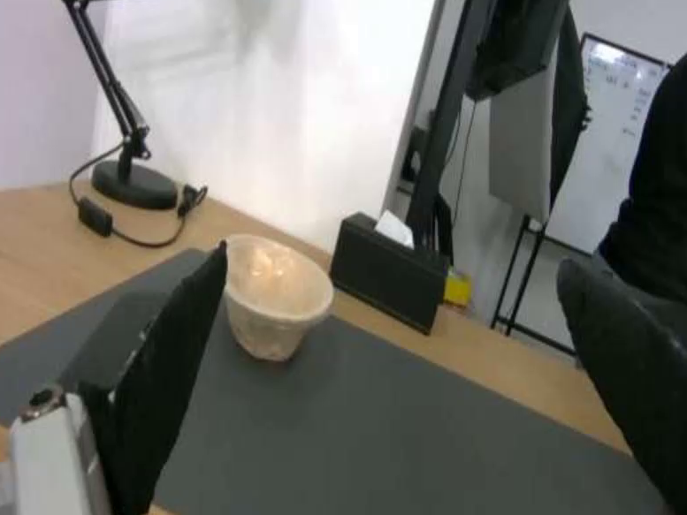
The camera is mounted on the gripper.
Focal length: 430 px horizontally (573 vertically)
Q: Say which is more distant from the camera: the spot at pixel (270,20) or the spot at pixel (39,276). Answer in a sentence.
A: The spot at pixel (270,20) is more distant.
Q: What's the range from the camera to the spot at pixel (558,249)? I need it in metres. Answer in a sentence.
A: It's 2.80m away.
Q: Estimate depth: the spot at pixel (630,299). I need it in metres. Answer in a sentence.
A: It's about 0.10m away.
Q: Which is farther from the spot the photo was taken from, the spot at pixel (568,99) or the spot at pixel (576,157)? Tell me briefly.
A: the spot at pixel (576,157)
Q: What distance separates the spot at pixel (523,123) from the camera? I need it in metres. Tell me briefly.
A: Close to 1.88m.
Q: What's the as-the-crow-flies distance from the spot at pixel (576,157) to the spot at pixel (568,99)? I need it in metres. Tell me briefly.
A: Looks like 0.91m.
